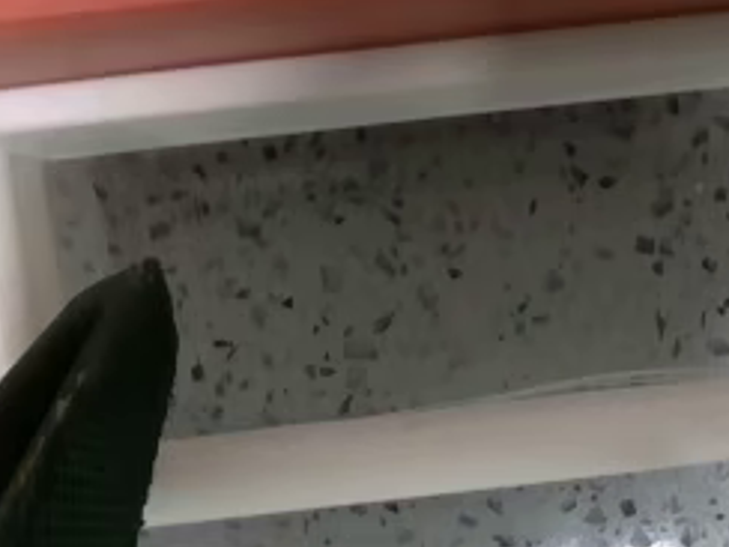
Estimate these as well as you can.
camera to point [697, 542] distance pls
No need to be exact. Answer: 16cm.
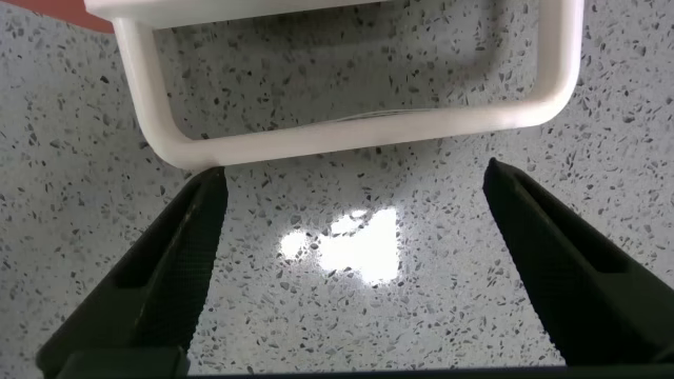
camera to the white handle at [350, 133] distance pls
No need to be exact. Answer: 11cm.
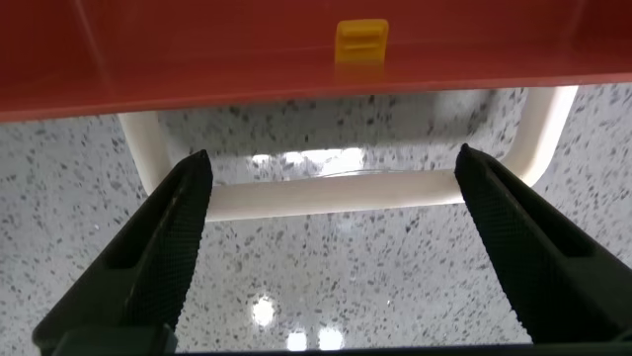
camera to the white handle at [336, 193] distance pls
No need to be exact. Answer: 12cm.
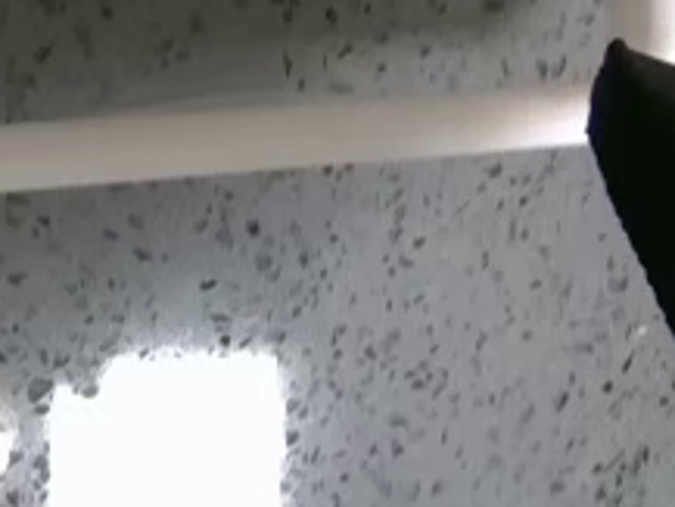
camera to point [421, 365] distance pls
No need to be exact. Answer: 21cm.
